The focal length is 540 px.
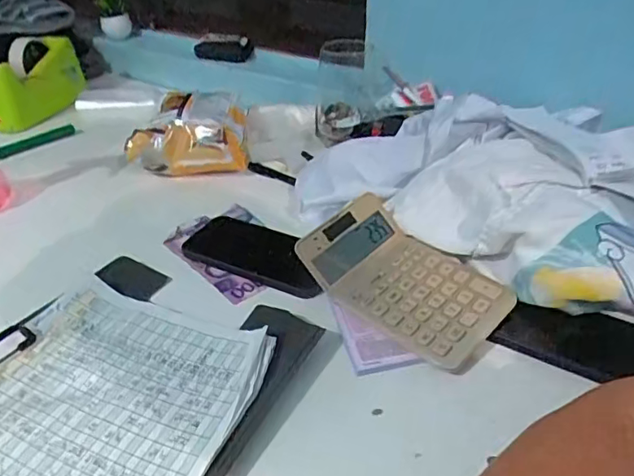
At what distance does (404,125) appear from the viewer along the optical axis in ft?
2.14

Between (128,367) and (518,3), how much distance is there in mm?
575

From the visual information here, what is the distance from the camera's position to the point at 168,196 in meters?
0.66

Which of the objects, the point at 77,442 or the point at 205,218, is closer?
the point at 77,442

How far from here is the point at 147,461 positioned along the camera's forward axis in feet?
1.16

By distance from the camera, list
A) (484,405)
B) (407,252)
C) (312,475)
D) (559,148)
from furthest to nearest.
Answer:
1. (559,148)
2. (407,252)
3. (484,405)
4. (312,475)

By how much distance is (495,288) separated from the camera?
1.539 feet

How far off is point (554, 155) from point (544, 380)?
247mm

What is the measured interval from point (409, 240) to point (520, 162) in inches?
5.40

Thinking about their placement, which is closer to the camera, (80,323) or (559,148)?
(80,323)

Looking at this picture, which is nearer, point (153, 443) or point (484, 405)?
point (153, 443)

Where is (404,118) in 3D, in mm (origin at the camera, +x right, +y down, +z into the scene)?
(109, -150, 680)

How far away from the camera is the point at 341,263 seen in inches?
19.40

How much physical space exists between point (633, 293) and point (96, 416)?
410 mm

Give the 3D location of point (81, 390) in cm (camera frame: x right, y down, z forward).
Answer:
(-18.1, 11.7, 40.7)

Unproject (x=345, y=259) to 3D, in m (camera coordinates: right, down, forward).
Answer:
(0.026, 0.020, 0.496)

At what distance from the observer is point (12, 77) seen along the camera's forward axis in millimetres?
832

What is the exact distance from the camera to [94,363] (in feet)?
1.41

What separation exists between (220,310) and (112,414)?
0.13 metres

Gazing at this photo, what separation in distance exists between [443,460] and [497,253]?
19.9cm

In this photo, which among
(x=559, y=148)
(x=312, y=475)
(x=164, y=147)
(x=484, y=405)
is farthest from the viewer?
(x=164, y=147)

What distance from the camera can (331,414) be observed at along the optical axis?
39.4 cm

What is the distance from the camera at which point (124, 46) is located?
1.09m
